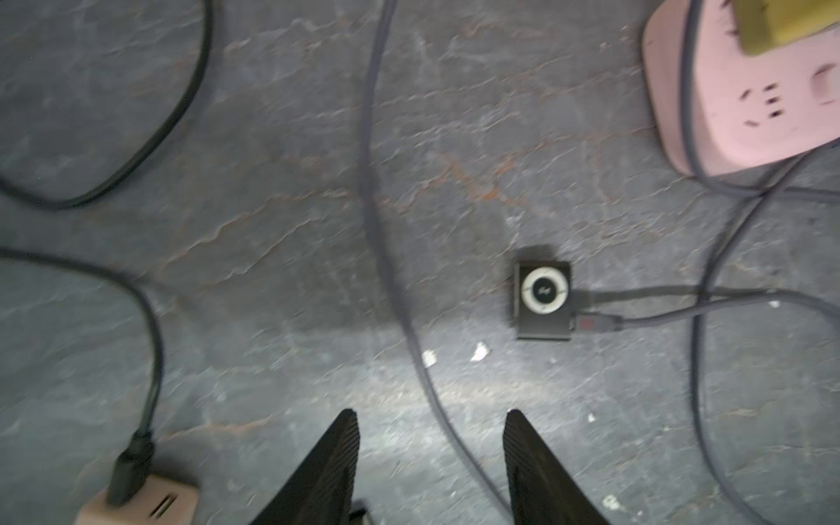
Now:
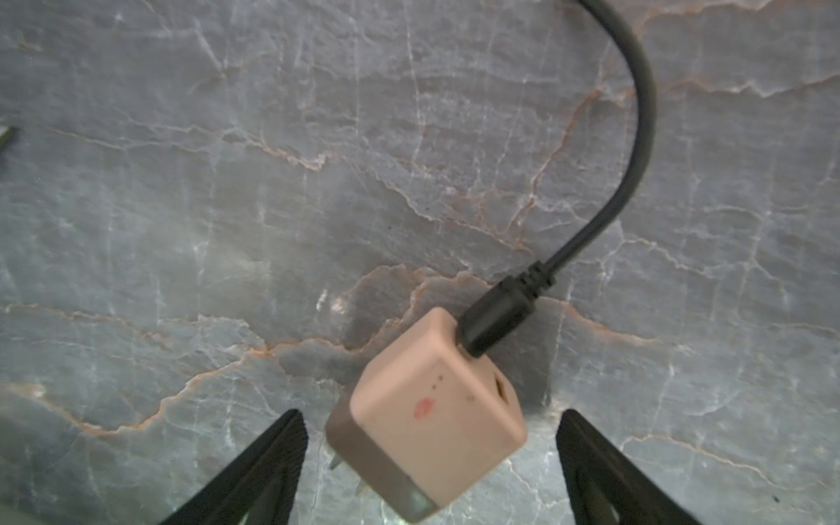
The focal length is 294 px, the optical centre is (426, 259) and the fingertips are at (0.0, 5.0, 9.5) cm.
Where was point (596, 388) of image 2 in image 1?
[256, 459]
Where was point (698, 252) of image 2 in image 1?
[261, 360]
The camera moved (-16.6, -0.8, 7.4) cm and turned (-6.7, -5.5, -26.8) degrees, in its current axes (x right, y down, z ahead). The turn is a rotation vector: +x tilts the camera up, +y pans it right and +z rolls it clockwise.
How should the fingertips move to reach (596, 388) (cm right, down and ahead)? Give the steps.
Match in image 1: (256, 459)
Lens distortion: small
Without the rotation = (256, 459) rotated by (6.7, 5.5, 26.8) degrees = (243, 325)
Disparity in x = 243 - 596 = -353 px
Pixels from centre = 243 - 426 = -183 px
Depth = (focal length · move right - pixels from centre · move ahead) / disparity = (294 · (-16.6) - (-183) · 7.4) / (-353) = (-4880.4 - (-1354.2)) / (-353) = -3526.2 / (-353) = 10.0 cm
Right of the camera ≈ 5.8 cm
Down from the camera ≈ 4.1 cm
From the fingertips = (right, down, depth) - fingertips = (5.8, 4.1, 10.0) - (0.0, 5.0, 9.5) = (5.8, -0.9, 0.5) cm
If I closed now, would that point be between the fingertips? no
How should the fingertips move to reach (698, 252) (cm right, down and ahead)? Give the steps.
Match in image 1: (261, 360)
Lens distortion: small
Without the rotation = (261, 360) rotated by (6.7, 5.5, 26.8) degrees = (280, 248)
Disparity in x = 280 - 698 = -418 px
Pixels from centre = 280 - 426 = -146 px
Depth = (focal length · move right - pixels from centre · move ahead) / disparity = (294 · (-16.6) - (-146) · 7.4) / (-418) = (-4880.4 - (-1080.4)) / (-418) = -3800 / (-418) = 9.1 cm
Right of the camera = (x - centre x) · depth / focal length = (698 - 426) · 9.1 / 294 = 8.4 cm
Down from the camera = (y - centre y) · depth / focal length = (252 - 259) · 9.1 / 294 = -0.2 cm
From the fingertips = (right, down, depth) - fingertips = (8.4, -0.2, 9.1) - (0.0, 5.0, 9.5) = (8.4, -5.2, -0.4) cm
If I closed now, would that point be between the fingertips? no
